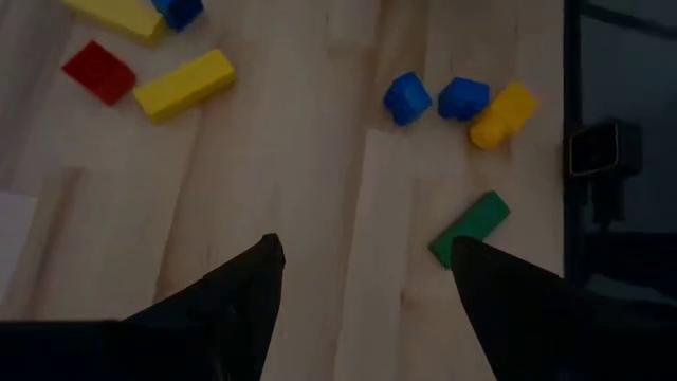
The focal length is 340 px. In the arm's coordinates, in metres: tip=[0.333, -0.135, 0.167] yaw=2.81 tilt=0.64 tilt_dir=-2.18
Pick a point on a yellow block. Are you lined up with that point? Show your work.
Yellow block: pixel (175, 91)
Where the gripper would land if lowered vertically: (311, 273)
Error right in the image ≈ -0.111 m
Error up in the image ≈ 0.134 m
Image right, in the arm's axes = (cos(yaw), sin(yaw)) = (cos(2.81), sin(2.81)) = (-0.946, 0.326)
Image up, in the arm's axes = (-sin(yaw), cos(yaw)) = (-0.326, -0.946)
Move = error right * image right + error up * image up = -0.111 * (-0.946, 0.326) + 0.134 * (-0.326, -0.946) = (0.061, -0.163) m
New position = tip + move = (0.333, -0.135) + (0.061, -0.163) = (0.394, -0.298) m
Length of the move = sqrt(0.061^2 + (-0.163)^2) = 0.174 m
Lined up (within 0.02 m)? 0.174 >= 0.02, so no
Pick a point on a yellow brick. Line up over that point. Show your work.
Yellow brick: pixel (513, 105)
Where the gripper would land if lowered vertically: (311, 273)
Error right in the image ≈ 0.167 m
Error up in the image ≈ 0.140 m
Image right, in the arm's axes = (cos(yaw), sin(yaw)) = (cos(2.81), sin(2.81)) = (-0.946, 0.326)
Image up, in the arm's axes = (-sin(yaw), cos(yaw)) = (-0.326, -0.946)
Move = error right * image right + error up * image up = 0.167 * (-0.946, 0.326) + 0.140 * (-0.326, -0.946) = (-0.204, -0.078) m
New position = tip + move = (0.333, -0.135) + (-0.204, -0.078) = (0.129, -0.213) m
Length of the move = sqrt((-0.204)^2 + (-0.078)^2) = 0.218 m
Lined up before moving (within 0.02 m)? 0.218 >= 0.02, so no
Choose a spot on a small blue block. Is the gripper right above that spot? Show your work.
Small blue block: pixel (407, 101)
Where the gripper would land if lowered vertically: (311, 273)
Error right in the image ≈ 0.070 m
Error up in the image ≈ 0.134 m
Image right, in the arm's axes = (cos(yaw), sin(yaw)) = (cos(2.81), sin(2.81)) = (-0.946, 0.326)
Image up, in the arm's axes = (-sin(yaw), cos(yaw)) = (-0.326, -0.946)
Move = error right * image right + error up * image up = 0.070 * (-0.946, 0.326) + 0.134 * (-0.326, -0.946) = (-0.110, -0.104) m
New position = tip + move = (0.333, -0.135) + (-0.110, -0.104) = (0.223, -0.239) m
Length of the move = sqrt((-0.110)^2 + (-0.104)^2) = 0.151 m
Lined up (within 0.02 m)? 0.151 >= 0.02, so no
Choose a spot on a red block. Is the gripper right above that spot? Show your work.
Red block: pixel (95, 68)
Where the gripper would land if lowered vertically: (311, 273)
Error right in the image ≈ -0.165 m
Error up in the image ≈ 0.143 m
Image right, in the arm's axes = (cos(yaw), sin(yaw)) = (cos(2.81), sin(2.81)) = (-0.946, 0.326)
Image up, in the arm's axes = (-sin(yaw), cos(yaw)) = (-0.326, -0.946)
Move = error right * image right + error up * image up = -0.165 * (-0.946, 0.326) + 0.143 * (-0.326, -0.946) = (0.109, -0.189) m
New position = tip + move = (0.333, -0.135) + (0.109, -0.189) = (0.442, -0.324) m
Length of the move = sqrt(0.109^2 + (-0.189)^2) = 0.218 m
Lined up (within 0.02 m)? 0.218 >= 0.02, so no
